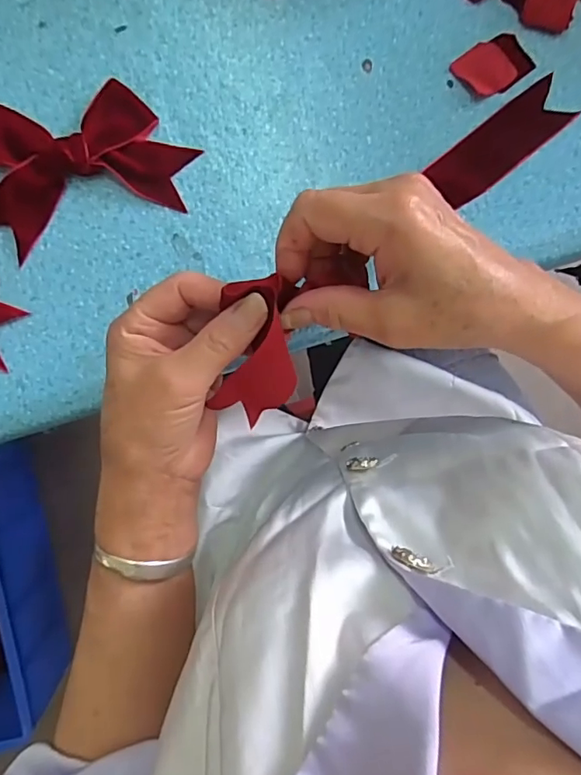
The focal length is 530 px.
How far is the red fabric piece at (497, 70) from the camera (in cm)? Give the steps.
Edge pixels: (459, 81), (516, 38)
True size: about 5.0 cm
Size in pixels = sqrt((516 - 459)^2 + (81 - 38)^2) = 71 px
Distance from the camera = focal length * true size / size in pixels = 530 * 5.0 / 71 = 37.3 cm
